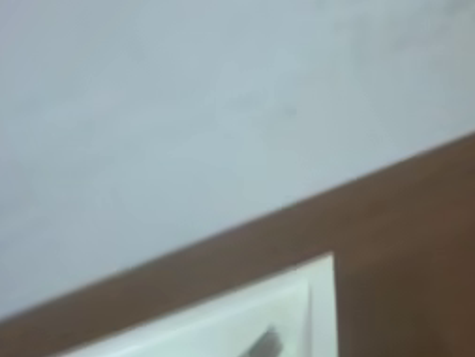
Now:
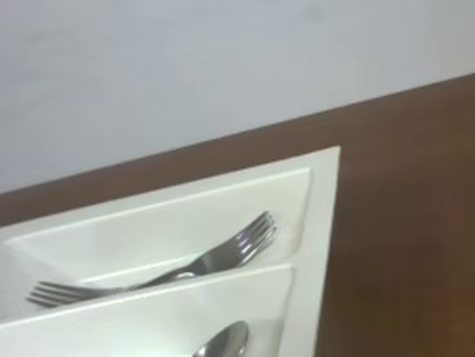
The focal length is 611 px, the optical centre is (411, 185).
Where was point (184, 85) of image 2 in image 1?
[170, 193]
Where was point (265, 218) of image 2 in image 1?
[271, 333]
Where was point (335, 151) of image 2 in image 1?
[328, 260]
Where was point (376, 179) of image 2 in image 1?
[369, 272]
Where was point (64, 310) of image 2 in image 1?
out of view
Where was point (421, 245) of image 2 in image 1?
[422, 343]
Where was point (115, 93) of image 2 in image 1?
[103, 210]
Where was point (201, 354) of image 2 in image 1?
out of view
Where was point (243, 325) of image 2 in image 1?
out of view
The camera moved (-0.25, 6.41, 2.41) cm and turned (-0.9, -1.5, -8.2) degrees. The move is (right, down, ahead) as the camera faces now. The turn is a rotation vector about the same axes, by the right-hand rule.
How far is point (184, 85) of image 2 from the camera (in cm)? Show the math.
Match in image 1: (170, 193)
Lens distortion: small
Without the rotation = (170, 193) rotated by (0.9, 1.5, 8.2) degrees = (190, 150)
Shift in y = 150 − 85 = 65 px
Pixels from centre = 150 − 185 = -35 px
Depth = (focal length × move down − pixels from centre × move ahead) / shift = (611 × 6.41 − (-35) × 2.41) / 65 = (3916.51 − (-84.35)) / 65 = 4000.86 / 65 = 61.6 cm
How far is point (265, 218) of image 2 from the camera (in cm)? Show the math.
Match in image 1: (271, 333)
Lens distortion: small
Without the rotation = (271, 333) rotated by (0.9, 1.5, 8.2) degrees = (269, 302)
Shift in y = 302 − 218 = 84 px
Pixels from centre = 302 − 185 = 117 px
Depth = (focal length × move down − pixels from centre × move ahead) / shift = (611 × 6.41 − 117 × 2.41) / 84 = (3916.51 − 281.97) / 84 = 3634.54 / 84 = 43.3 cm
